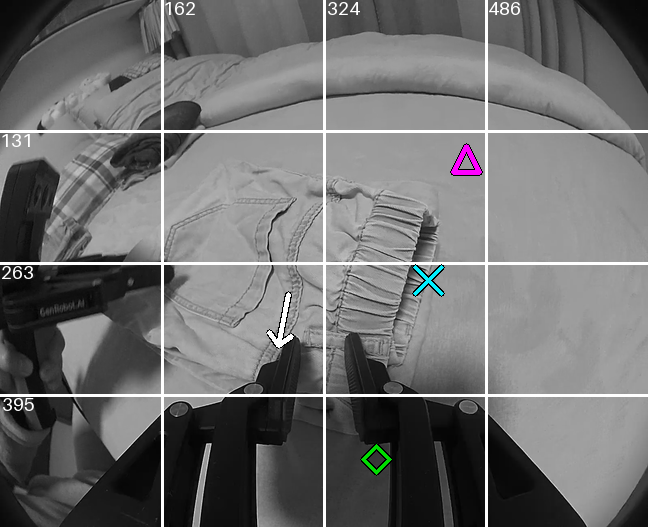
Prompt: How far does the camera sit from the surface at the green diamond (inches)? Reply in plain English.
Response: The distance from the camera to the surface at the green diamond is 3.7 inches.

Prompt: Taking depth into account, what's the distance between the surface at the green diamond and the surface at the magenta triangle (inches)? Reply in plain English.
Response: The direct distance between the surface at the green diamond and the surface at the magenta triangle works out to 9.7 inches.

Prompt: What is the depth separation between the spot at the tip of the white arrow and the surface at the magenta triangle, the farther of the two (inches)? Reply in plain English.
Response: Compared with the spot at the tip of the white arrow, the surface at the magenta triangle is farther from the lens by 2.5 inches.

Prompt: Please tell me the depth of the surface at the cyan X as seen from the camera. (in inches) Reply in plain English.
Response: The camera is separated from the surface at the cyan X by 5.4 inches.

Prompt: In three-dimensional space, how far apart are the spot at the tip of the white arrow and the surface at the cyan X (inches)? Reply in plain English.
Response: As the crow flies, the spot at the tip of the white arrow to the surface at the cyan X is 3.6 inches.

